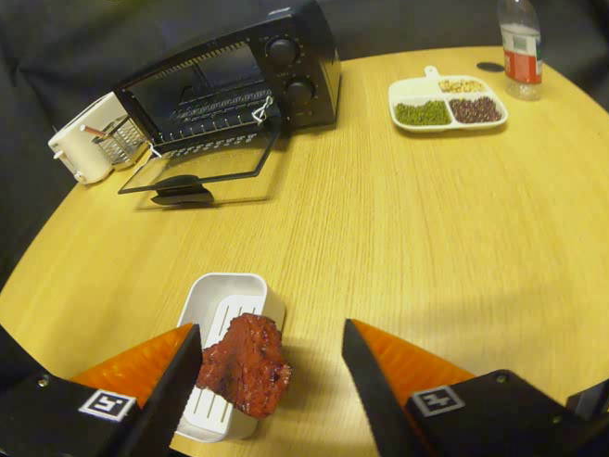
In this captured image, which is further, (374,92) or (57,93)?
(57,93)

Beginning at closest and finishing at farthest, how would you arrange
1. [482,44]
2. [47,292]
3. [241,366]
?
[241,366] < [47,292] < [482,44]

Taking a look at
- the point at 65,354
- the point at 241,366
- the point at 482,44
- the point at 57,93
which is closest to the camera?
the point at 241,366

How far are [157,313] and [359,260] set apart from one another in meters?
0.20

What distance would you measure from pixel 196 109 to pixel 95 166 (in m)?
0.27

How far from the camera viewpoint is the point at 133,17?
0.48m

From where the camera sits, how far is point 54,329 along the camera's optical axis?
0.892ft

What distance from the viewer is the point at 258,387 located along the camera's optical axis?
12.4 centimetres

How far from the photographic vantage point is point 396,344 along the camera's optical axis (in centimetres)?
11.5

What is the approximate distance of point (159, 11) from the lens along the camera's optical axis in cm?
47.8

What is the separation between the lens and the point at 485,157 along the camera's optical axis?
0.830 ft

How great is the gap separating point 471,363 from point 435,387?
99 mm

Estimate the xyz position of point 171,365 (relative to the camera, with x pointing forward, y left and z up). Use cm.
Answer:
(9.4, 4.8, -6.1)

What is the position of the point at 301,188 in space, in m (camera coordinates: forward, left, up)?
(0.306, 0.002, 0.046)

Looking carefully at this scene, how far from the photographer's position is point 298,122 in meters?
0.36

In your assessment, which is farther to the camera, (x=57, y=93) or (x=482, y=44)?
(x=57, y=93)

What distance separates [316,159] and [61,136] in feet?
1.67

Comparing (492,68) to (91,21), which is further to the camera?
(91,21)

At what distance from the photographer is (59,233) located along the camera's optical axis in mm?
450

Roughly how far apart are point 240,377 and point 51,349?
32.6cm

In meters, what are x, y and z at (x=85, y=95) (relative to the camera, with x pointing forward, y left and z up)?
(0.675, 0.694, 0.475)

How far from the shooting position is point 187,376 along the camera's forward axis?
0.344 ft

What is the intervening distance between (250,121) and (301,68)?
9.9 centimetres
